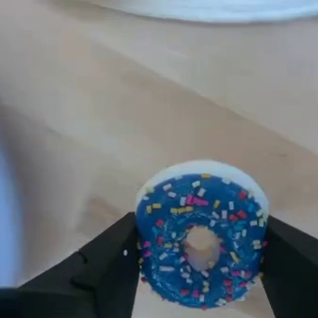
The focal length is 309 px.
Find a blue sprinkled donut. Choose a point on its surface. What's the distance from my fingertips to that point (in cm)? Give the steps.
Where the fingertips would meet: at (197, 225), depth ≈ 10.9 cm
Blue sprinkled donut: at (201, 246), depth ≈ 9.2 cm
Forward = object depth − fingertip depth = 9.2 − 10.9 = -1.7 cm
Right of the fingertips ≈ -0.1 cm
Down from the fingertips ≈ 0.3 cm
Distance = √(forward² + right² + down²) = √((-1.7)² + (-0.1)² + 0.3²) = 1.7 cm
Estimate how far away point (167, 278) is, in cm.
9.3
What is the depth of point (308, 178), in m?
0.130
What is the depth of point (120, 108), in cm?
13.2
